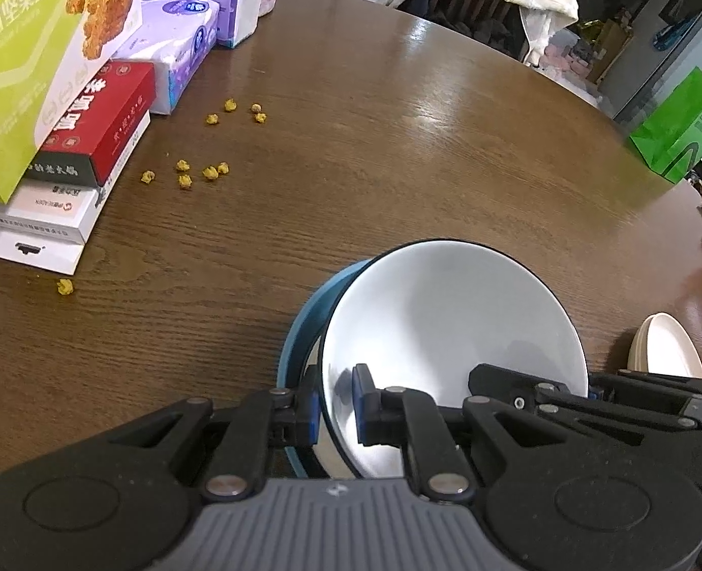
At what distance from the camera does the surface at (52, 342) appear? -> about 18.9 centimeters
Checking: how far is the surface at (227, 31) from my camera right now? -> about 33.8 centimeters
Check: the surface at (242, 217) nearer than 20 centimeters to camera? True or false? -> false
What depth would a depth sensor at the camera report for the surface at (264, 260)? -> about 26.2 centimeters
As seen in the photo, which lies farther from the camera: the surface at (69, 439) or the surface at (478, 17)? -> the surface at (478, 17)
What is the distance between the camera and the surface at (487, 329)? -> about 17.8 centimeters
